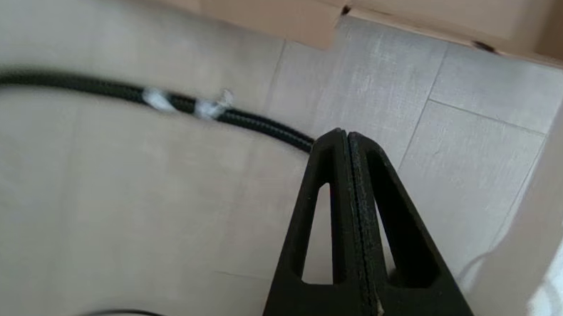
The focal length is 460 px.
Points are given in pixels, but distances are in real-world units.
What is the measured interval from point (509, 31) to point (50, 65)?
571 mm

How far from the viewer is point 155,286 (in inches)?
26.37

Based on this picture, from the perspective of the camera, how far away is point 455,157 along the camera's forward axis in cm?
65.9

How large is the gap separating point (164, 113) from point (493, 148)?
1.524 feet

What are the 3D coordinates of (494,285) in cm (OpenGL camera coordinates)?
(35.7, -21.3, -75.2)

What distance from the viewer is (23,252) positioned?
0.626 m

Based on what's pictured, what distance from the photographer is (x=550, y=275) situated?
76.1 centimetres

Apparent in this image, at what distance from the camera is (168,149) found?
60.3 centimetres

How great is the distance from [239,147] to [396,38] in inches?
9.74

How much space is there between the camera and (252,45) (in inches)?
22.57

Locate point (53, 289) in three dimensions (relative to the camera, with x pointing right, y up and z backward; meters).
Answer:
(-0.314, -0.182, -0.651)

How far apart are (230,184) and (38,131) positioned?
0.242 m

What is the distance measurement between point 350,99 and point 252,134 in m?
0.137

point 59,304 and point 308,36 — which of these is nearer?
point 308,36

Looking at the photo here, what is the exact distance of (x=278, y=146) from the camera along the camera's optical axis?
620 mm

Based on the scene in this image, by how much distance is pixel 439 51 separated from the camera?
603mm

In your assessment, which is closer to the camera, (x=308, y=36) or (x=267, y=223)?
(x=308, y=36)

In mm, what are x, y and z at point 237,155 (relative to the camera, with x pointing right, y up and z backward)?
(-57, 3, -618)

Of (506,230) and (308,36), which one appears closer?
(308,36)

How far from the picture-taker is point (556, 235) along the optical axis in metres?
0.733

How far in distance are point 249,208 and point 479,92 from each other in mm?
359
